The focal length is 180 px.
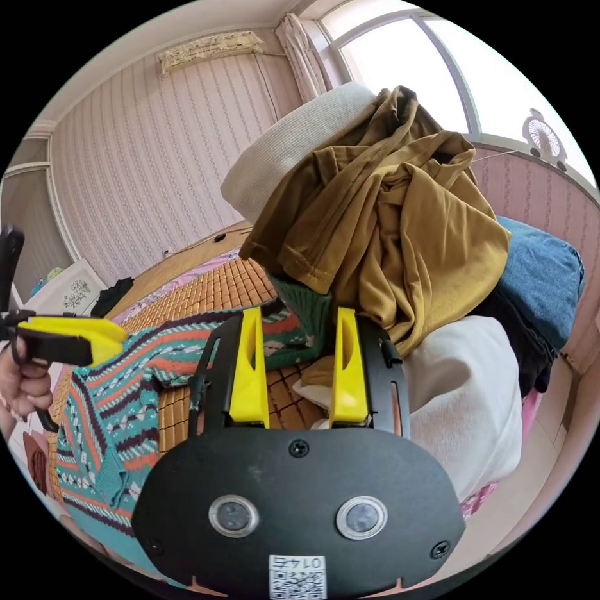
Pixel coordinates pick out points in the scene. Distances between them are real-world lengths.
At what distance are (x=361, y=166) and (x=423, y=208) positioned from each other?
67 mm

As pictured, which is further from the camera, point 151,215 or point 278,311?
point 151,215

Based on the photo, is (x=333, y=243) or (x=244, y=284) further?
(x=244, y=284)

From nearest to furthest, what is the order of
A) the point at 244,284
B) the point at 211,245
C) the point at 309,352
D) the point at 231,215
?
the point at 309,352 < the point at 244,284 < the point at 211,245 < the point at 231,215

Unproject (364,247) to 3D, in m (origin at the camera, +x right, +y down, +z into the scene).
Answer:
(0.056, -0.046, 0.148)

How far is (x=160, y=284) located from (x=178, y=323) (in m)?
0.65

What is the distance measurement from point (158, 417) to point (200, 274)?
61.1cm

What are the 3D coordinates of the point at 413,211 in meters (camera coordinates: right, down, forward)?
(0.101, -0.080, 0.131)

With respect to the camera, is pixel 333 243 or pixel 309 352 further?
pixel 309 352

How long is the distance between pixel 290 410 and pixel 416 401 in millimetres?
149

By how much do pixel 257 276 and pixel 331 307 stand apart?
0.38 metres

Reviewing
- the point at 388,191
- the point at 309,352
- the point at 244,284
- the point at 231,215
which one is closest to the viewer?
the point at 388,191

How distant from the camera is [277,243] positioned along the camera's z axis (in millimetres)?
164

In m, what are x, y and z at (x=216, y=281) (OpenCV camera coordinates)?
(-0.290, -0.067, 0.583)

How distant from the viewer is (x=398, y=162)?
13.5 centimetres

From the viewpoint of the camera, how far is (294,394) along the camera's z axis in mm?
215

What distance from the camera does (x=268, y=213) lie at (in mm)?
151

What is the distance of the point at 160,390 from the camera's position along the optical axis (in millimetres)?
255

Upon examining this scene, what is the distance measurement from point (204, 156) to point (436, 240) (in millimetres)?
1874

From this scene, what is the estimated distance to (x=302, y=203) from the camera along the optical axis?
0.15m

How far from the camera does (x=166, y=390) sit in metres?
0.26

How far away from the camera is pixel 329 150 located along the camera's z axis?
0.420 feet

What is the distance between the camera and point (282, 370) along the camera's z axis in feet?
0.81
